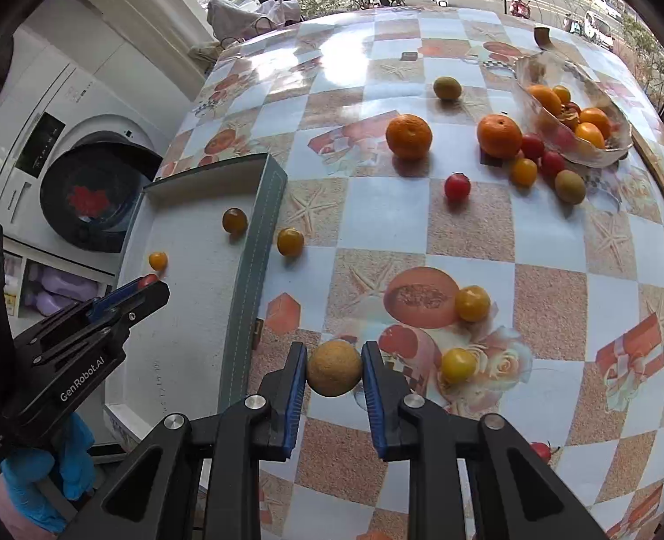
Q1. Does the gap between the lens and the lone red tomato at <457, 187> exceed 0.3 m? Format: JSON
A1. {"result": false}

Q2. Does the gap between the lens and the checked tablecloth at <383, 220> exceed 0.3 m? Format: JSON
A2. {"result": false}

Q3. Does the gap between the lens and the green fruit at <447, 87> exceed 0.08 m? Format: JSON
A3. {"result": true}

